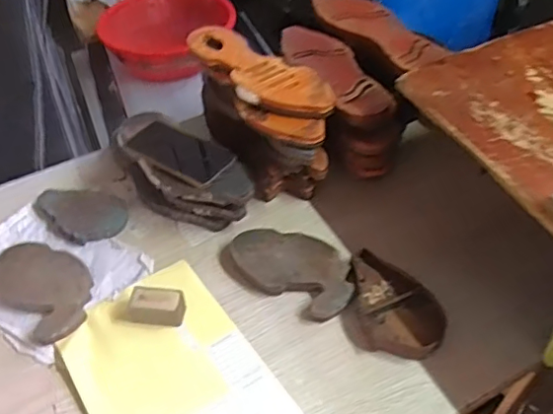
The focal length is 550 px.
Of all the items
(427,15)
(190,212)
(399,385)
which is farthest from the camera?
(427,15)

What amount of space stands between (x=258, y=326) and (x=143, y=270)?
0.189m

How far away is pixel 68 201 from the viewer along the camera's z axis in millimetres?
852

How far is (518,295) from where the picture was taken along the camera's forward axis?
2.631ft

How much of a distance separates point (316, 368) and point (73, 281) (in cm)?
34.3

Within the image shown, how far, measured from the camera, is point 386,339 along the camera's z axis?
66.5cm

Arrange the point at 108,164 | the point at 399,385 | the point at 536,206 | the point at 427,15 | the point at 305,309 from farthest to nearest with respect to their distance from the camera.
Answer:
1. the point at 427,15
2. the point at 108,164
3. the point at 305,309
4. the point at 399,385
5. the point at 536,206

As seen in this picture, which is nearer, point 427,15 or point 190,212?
point 190,212

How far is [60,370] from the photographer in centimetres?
67.3

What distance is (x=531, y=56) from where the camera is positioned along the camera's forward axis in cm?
76.8

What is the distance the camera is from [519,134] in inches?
26.29

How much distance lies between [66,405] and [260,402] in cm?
22.9

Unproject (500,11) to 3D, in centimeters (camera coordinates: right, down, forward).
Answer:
(90.1, -79.1, 225.2)

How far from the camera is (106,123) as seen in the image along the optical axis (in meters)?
1.525

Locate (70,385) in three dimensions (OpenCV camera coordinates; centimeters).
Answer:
(-24.9, 21.7, 65.9)

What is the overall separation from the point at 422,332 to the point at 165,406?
0.322 meters

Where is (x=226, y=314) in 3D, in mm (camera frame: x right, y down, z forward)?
(-66, 142, 722)

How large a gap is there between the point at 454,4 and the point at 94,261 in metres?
1.624

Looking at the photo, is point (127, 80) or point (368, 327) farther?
point (127, 80)

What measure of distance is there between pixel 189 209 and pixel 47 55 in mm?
803

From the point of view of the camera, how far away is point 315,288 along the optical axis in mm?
736

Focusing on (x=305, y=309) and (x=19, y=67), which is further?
(x=19, y=67)

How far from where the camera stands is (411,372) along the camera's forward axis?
663 mm
